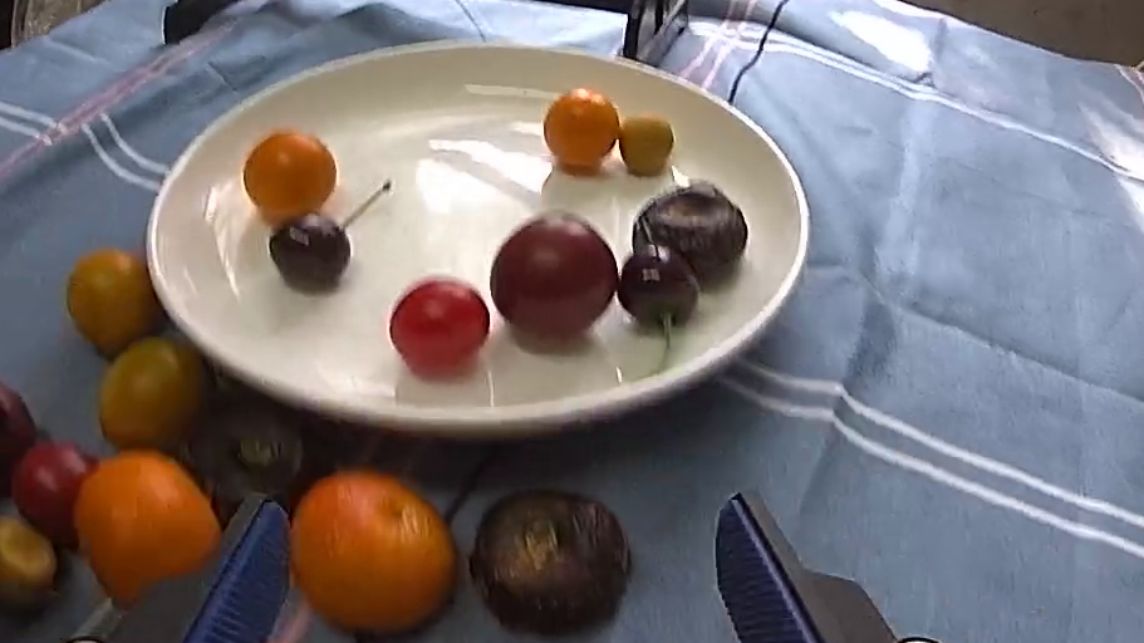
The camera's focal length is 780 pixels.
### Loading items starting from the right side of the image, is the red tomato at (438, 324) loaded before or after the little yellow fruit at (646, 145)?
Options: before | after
after

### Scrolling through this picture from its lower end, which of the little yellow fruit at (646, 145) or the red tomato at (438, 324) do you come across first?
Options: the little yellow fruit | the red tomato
the red tomato

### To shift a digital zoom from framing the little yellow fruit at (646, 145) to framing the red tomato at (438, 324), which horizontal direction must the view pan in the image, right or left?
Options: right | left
left

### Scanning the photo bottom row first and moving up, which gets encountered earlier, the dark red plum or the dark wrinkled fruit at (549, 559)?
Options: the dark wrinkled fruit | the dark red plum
the dark wrinkled fruit

